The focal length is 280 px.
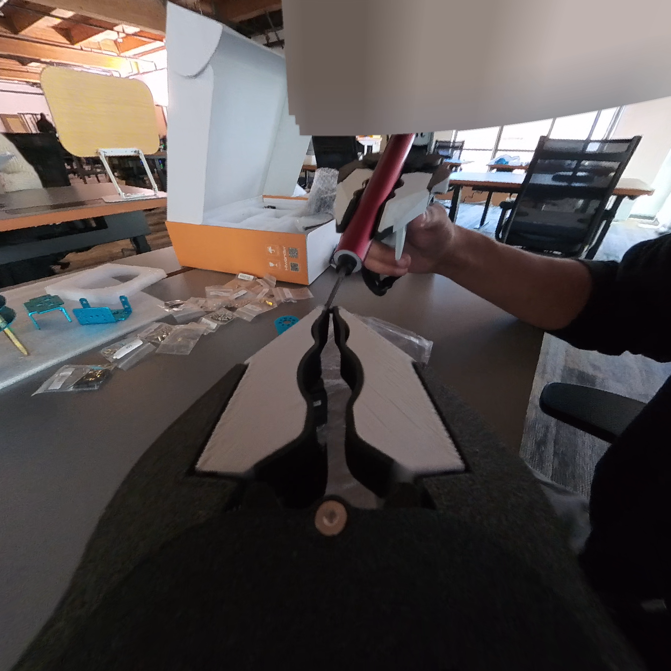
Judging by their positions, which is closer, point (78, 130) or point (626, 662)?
point (626, 662)

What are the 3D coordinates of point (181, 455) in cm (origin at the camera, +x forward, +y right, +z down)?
(6.6, -3.6, 2.8)

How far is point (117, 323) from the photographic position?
1.240 feet

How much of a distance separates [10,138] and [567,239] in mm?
3585

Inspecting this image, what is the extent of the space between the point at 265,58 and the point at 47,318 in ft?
1.853

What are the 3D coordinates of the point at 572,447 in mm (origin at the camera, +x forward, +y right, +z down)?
(1081, 909, 429)

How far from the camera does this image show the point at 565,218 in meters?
1.777

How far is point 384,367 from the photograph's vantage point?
9.4 cm

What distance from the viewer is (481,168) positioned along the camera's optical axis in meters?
4.432

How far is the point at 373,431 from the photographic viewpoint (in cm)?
7.2

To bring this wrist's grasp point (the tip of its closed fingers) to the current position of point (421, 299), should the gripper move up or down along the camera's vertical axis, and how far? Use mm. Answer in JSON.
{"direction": "up", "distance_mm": 43}

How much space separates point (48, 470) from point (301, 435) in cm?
26.8

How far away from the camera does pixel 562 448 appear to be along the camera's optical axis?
1076mm

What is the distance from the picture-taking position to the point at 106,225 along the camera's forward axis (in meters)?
1.081

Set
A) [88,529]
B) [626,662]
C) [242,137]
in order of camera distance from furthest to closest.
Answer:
[242,137] → [88,529] → [626,662]

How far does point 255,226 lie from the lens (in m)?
0.573

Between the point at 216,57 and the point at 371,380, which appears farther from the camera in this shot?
the point at 216,57

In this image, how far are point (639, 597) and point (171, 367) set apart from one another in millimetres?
425

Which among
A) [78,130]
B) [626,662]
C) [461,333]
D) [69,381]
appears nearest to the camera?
[626,662]

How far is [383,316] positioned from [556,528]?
14.23 inches

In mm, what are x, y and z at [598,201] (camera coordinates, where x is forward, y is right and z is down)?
(1676, 1568, -800)

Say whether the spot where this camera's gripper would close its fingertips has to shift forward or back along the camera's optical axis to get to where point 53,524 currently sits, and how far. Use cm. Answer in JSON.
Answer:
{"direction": "forward", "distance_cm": 3.3}

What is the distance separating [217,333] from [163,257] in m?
0.365

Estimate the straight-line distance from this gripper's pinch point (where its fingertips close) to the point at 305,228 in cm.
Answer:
48.4

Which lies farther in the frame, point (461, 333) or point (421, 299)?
point (421, 299)

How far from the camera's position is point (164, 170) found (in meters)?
4.656

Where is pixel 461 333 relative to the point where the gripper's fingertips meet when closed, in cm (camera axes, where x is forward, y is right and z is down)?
(22.1, 16.7, 1.2)
